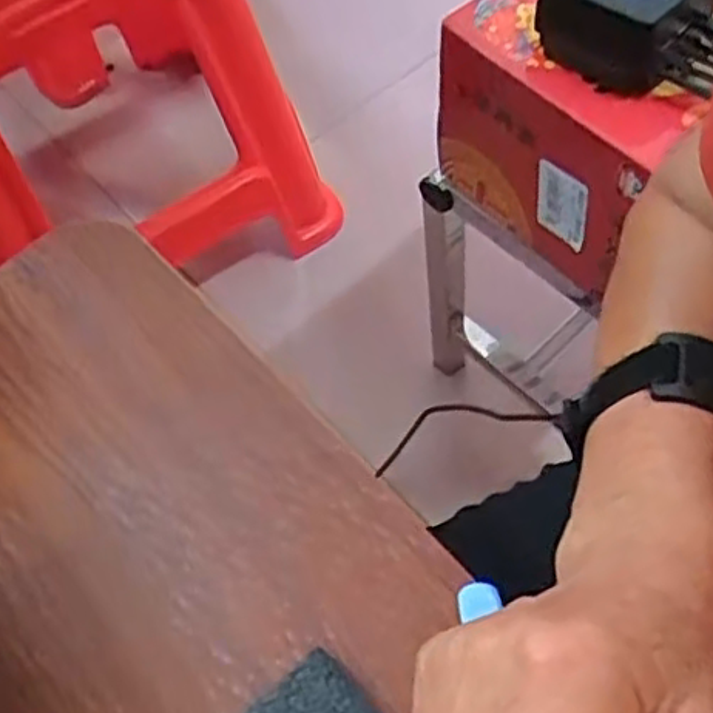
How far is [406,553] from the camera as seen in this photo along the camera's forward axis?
331 millimetres

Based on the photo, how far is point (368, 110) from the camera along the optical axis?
1.10m

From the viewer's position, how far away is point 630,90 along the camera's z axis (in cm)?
52.2

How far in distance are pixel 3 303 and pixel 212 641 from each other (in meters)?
0.17

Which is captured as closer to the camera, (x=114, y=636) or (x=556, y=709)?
(x=556, y=709)

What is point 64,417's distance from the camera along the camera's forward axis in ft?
1.23

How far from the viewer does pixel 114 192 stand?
1.12 meters

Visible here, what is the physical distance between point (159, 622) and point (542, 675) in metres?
0.18

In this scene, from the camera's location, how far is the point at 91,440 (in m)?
0.37

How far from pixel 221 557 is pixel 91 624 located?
0.05 m

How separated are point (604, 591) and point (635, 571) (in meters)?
0.01

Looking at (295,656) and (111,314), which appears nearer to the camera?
(295,656)

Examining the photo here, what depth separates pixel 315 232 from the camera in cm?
102.3

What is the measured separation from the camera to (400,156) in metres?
1.16

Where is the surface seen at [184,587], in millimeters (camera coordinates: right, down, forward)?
(-65, 87, 341)

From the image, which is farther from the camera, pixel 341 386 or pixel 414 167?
pixel 414 167

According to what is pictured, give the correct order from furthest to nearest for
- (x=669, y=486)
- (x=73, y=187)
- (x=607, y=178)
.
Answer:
1. (x=73, y=187)
2. (x=607, y=178)
3. (x=669, y=486)

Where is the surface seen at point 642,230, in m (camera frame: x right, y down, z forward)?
(0.120, -0.053, 0.376)

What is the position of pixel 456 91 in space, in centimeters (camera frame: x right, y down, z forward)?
(6.6, -17.6, 59.6)

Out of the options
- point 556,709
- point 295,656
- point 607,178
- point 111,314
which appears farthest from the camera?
point 607,178

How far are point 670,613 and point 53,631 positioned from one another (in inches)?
8.74

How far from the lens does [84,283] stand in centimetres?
40.1

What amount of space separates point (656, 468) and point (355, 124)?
2.860 feet
